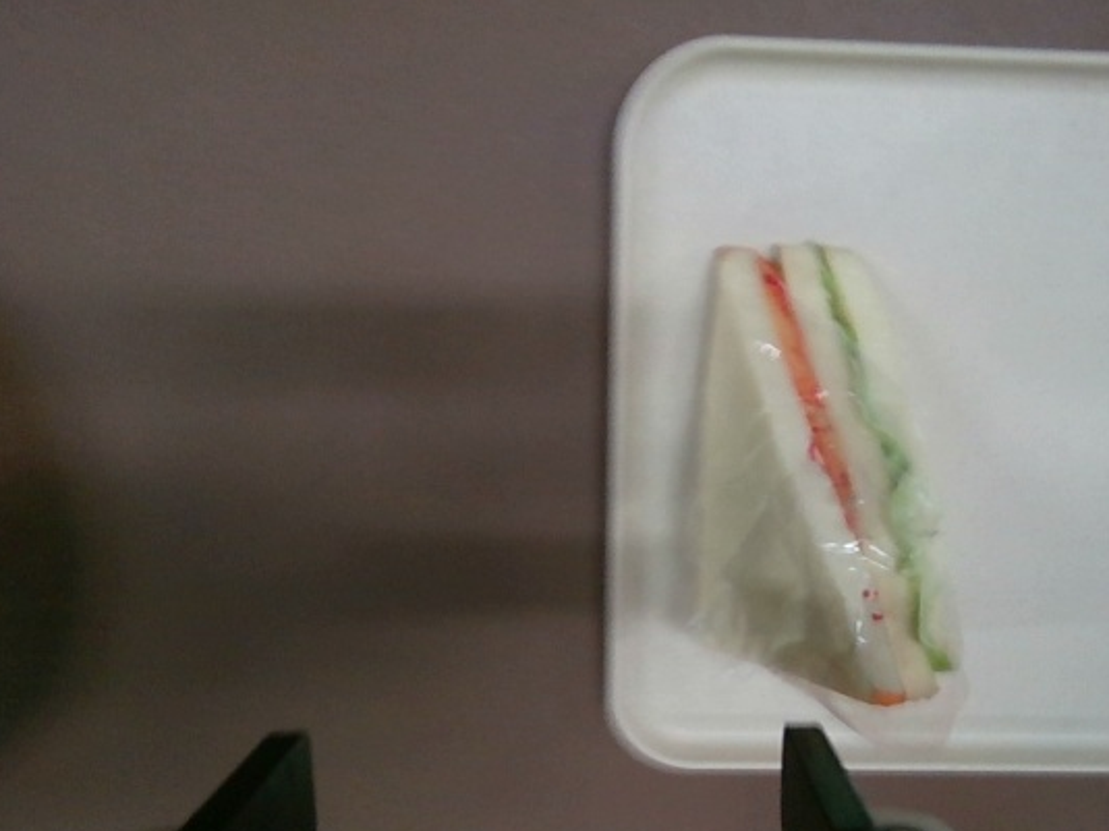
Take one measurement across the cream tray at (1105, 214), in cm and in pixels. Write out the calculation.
Physical size ≈ 27.3 cm
Edges: (957, 770), (964, 51)
Size in pixels = sqrt((964 - 957)^2 + (770 - 51)^2) = 719 px
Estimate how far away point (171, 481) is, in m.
0.294
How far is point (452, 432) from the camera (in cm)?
29.0
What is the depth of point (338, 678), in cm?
32.2
